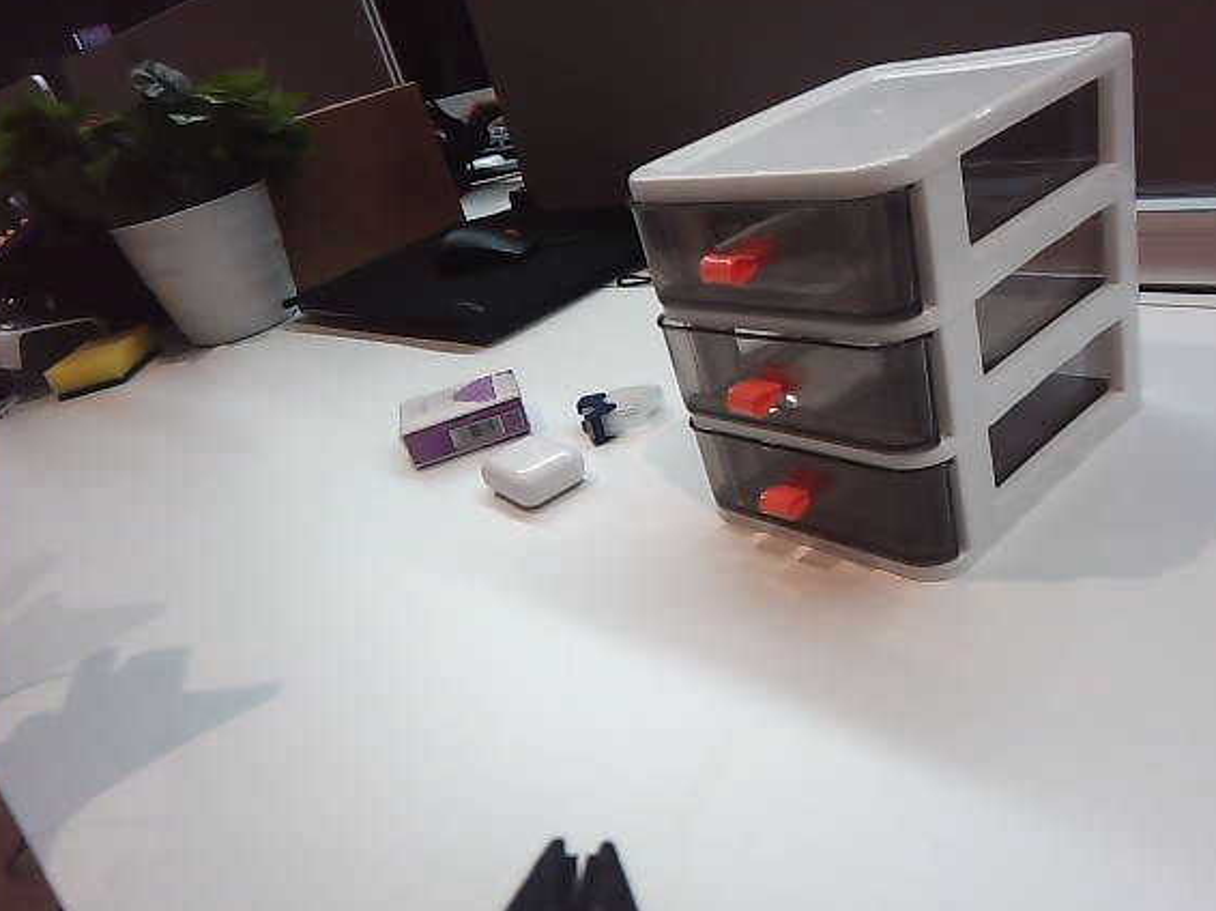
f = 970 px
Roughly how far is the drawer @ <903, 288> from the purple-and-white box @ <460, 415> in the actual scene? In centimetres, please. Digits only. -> 33.7
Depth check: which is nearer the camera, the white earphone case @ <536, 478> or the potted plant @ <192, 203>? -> white earphone case
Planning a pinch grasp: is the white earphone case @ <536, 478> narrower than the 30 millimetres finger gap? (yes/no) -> no
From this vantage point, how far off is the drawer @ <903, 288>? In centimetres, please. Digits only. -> 31.4
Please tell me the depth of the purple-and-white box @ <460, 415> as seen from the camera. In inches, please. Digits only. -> 22.9
